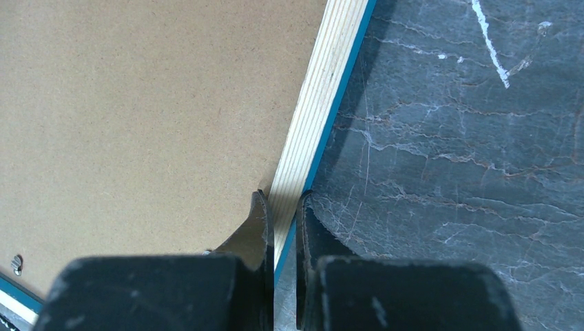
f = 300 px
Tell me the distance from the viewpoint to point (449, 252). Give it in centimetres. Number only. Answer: 14
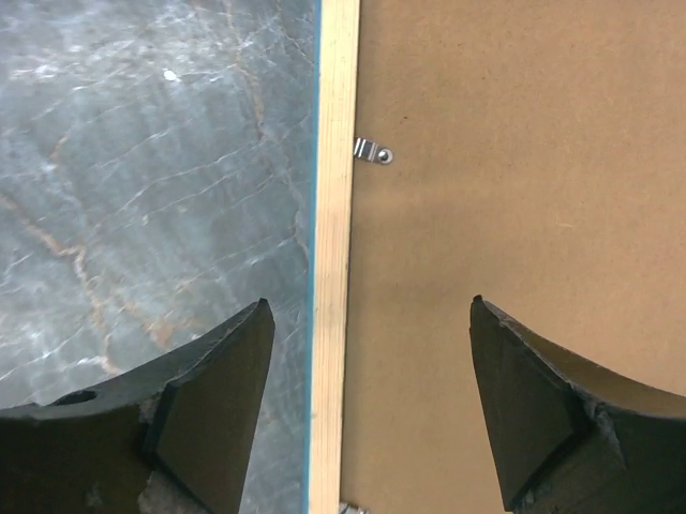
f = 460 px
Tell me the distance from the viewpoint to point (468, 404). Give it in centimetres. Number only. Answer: 23
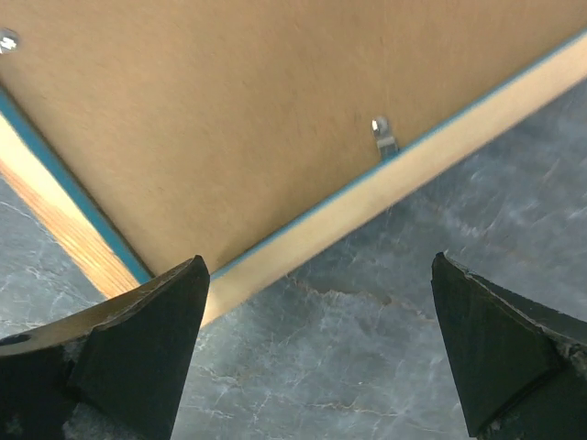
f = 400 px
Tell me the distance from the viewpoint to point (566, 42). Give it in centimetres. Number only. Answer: 15
